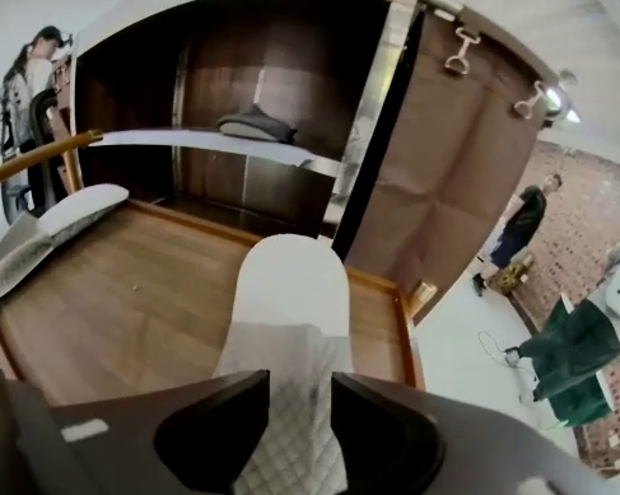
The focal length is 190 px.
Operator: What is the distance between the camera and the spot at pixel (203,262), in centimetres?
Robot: The estimated depth of the spot at pixel (203,262) from the camera is 22.0 centimetres.
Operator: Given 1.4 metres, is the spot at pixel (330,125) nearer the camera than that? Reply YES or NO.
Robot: YES
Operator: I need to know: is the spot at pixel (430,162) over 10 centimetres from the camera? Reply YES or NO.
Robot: YES
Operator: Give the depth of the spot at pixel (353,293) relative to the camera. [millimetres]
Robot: The camera is separated from the spot at pixel (353,293) by 241 millimetres.
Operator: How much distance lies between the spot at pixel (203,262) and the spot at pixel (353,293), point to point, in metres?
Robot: The straight-line distance between the spot at pixel (203,262) and the spot at pixel (353,293) is 0.196 metres.
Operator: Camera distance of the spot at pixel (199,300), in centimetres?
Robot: Measured from the camera, the spot at pixel (199,300) is 17.5 centimetres away.
